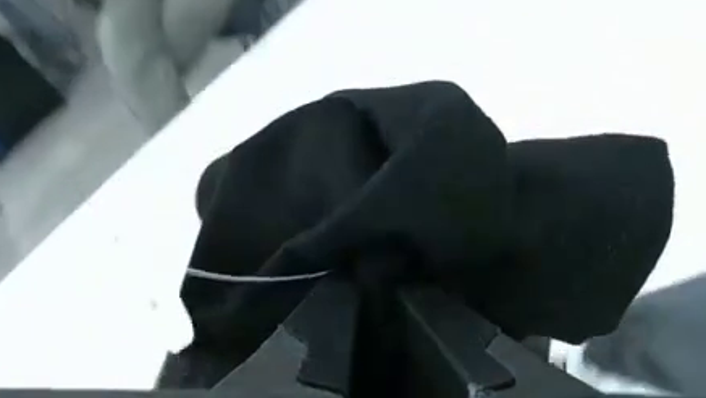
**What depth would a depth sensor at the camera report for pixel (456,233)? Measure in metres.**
About 0.13 metres from the camera.

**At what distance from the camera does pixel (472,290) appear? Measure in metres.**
It's roughly 0.13 metres from the lens.

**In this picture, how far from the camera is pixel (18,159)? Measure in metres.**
The depth is 2.21 metres.

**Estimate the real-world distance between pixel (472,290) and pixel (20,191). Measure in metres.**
About 2.41 metres.

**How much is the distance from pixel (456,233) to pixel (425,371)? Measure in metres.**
Somewhere around 0.05 metres.

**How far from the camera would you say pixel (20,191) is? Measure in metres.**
Approximately 2.08 metres.

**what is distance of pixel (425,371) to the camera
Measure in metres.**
Close to 0.08 metres.

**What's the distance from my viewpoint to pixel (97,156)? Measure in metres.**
Its depth is about 2.07 metres.

